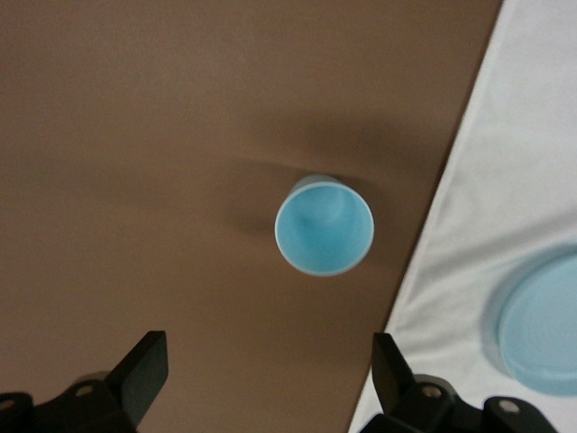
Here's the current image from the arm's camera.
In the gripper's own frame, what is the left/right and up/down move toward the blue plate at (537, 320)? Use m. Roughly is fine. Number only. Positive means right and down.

(0.29, 0.07)

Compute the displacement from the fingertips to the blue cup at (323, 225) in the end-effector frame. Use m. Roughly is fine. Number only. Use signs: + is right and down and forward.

(0.04, -0.04, 0.19)

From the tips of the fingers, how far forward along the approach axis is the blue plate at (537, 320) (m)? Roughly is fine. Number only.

0.22

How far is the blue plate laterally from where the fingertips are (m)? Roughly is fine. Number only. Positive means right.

0.29

